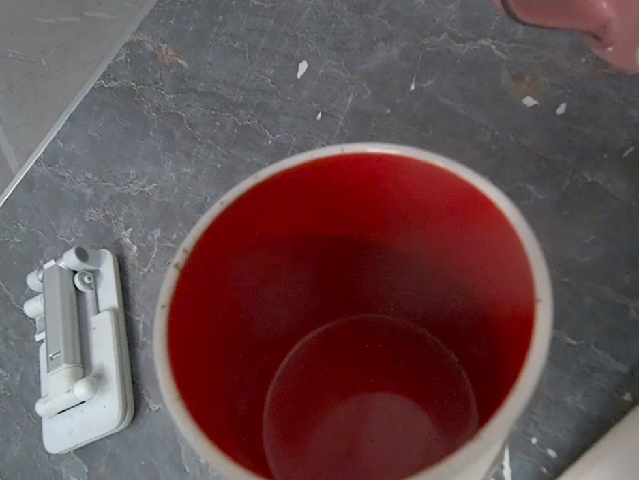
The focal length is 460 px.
I want to know how far the point at (591,443) is from the camera. about 16.6 cm
How far is the point at (610,156) from the point at (366,39)? about 14.1 cm
What's the camera's distance to the point at (366,39)? about 27.0 cm
How much farther off is the point at (610,156) than the point at (165,386)? about 10.6 cm
Check which of the point at (23,29) and the point at (184,159) is farther from the camera. the point at (23,29)
Say whether the point at (60,444) is located less than 10 cm from the camera that shot this. Yes or no? no
What's the length of the vector from the point at (165,386) to the point at (60,444)? about 22.7 cm
